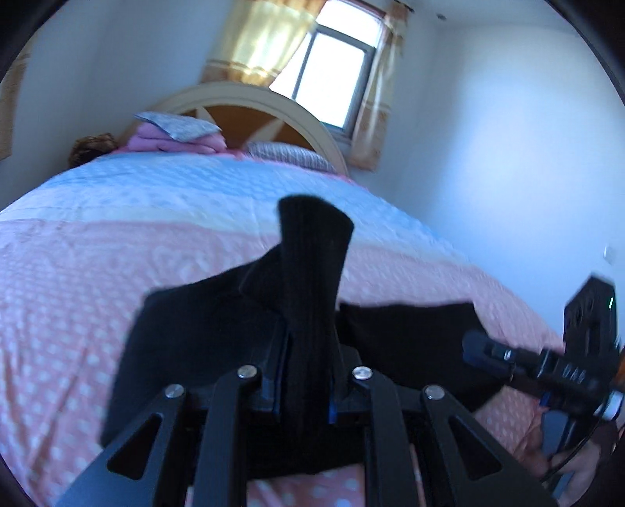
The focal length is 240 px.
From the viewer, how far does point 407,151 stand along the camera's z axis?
1.940 m

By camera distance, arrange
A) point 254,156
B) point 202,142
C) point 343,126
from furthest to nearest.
point 343,126, point 254,156, point 202,142

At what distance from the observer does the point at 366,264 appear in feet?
1.296

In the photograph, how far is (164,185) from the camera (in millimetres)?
503

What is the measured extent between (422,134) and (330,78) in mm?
981

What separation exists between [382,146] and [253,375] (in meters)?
2.212

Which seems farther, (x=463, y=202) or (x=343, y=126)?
(x=343, y=126)

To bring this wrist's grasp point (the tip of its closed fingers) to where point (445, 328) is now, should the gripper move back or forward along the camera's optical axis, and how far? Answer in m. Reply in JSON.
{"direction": "forward", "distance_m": 0.118}

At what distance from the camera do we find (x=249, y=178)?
0.805 m

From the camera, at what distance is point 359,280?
332 mm

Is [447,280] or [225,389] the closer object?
[225,389]

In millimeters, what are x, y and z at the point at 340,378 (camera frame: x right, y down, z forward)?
(12, 39, 76)

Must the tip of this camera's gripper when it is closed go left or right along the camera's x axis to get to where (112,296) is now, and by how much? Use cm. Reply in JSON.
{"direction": "left", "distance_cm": 20.1}

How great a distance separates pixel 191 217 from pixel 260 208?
0.183m

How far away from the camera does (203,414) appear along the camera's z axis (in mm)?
62

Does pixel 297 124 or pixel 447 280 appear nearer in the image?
pixel 447 280

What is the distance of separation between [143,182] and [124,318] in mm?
499

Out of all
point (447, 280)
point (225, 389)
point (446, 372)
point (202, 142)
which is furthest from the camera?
point (202, 142)

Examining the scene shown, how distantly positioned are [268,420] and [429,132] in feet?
7.820

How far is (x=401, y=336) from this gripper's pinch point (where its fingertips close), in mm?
136

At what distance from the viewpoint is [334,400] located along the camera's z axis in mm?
67

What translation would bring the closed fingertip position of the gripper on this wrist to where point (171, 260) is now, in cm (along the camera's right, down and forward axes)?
(-17.3, -4.2, 14.6)

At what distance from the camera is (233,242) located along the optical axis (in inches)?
14.04

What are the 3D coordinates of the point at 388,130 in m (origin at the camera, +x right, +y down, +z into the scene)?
(0.745, -1.209, 1.792)

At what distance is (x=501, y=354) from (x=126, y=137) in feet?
6.878

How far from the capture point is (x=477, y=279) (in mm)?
508

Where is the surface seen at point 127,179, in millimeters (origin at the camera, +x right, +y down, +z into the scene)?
(-510, -250, 511)
